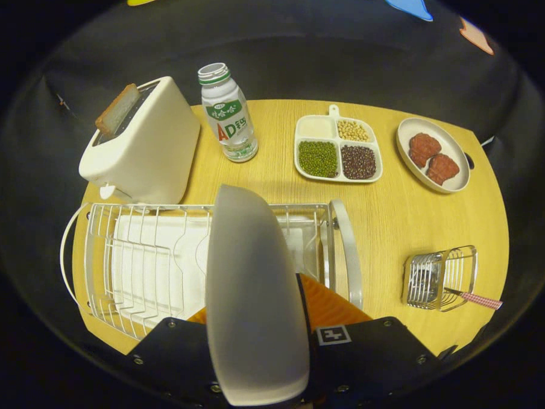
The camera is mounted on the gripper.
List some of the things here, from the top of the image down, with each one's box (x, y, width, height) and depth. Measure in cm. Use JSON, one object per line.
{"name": "white plastic bottle", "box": [198, 63, 60, 99], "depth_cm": 21.0}
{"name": "white toaster", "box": [79, 77, 122, 127], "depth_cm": 20.8}
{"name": "white divided tray", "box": [294, 104, 89, 79], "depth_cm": 34.7}
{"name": "metal dish rack", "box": [60, 200, 302, 140], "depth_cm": 26.0}

